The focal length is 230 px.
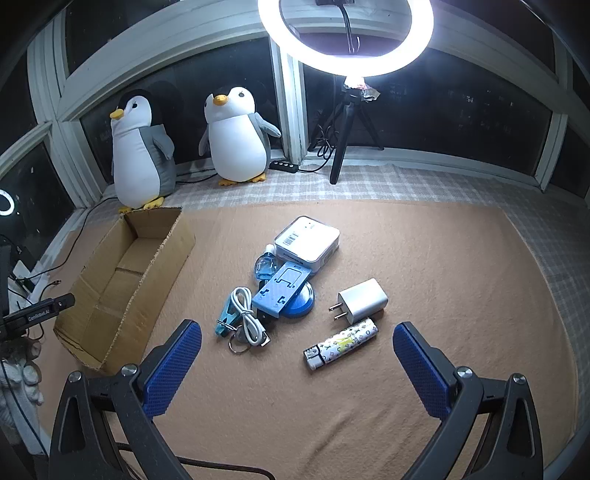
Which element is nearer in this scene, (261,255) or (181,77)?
(261,255)

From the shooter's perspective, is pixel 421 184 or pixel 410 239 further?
pixel 421 184

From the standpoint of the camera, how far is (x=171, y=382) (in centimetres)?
7.3

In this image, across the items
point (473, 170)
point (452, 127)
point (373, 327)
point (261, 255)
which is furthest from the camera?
point (473, 170)

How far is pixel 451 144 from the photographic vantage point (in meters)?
0.461

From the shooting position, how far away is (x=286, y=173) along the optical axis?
0.480 metres

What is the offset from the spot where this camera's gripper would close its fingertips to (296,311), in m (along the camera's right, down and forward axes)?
(-0.001, 0.024, 0.117)

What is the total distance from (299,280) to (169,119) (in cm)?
54.1

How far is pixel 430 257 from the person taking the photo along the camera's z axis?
29.2 centimetres

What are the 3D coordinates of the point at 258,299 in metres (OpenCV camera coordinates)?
(-0.042, 0.048, 0.246)

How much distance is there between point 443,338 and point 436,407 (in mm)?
201

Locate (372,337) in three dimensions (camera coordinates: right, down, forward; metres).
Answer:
(0.084, 0.089, 0.229)

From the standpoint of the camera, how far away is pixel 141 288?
21.8 cm

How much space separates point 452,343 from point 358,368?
12.0 cm

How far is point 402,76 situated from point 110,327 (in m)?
0.743

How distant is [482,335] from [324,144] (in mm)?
489

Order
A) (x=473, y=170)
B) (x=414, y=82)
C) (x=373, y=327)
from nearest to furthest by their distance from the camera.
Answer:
1. (x=373, y=327)
2. (x=414, y=82)
3. (x=473, y=170)

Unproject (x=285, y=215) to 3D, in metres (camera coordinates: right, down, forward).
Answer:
(-0.019, -0.067, 0.376)

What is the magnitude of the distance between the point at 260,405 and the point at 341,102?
1.623ft

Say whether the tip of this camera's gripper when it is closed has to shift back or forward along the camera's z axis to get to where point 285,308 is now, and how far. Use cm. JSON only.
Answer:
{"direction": "forward", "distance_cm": 12.0}

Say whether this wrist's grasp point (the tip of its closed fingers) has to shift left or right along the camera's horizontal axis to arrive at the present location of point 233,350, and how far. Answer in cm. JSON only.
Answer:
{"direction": "left", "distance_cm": 7.1}

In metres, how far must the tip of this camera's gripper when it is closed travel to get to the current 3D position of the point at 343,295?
0.124

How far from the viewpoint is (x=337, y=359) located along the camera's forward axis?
218 mm

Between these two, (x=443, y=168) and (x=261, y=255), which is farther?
(x=443, y=168)

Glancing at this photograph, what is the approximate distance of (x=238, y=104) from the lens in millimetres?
347

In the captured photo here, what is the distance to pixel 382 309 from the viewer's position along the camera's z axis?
24.3cm

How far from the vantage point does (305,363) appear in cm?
21.9
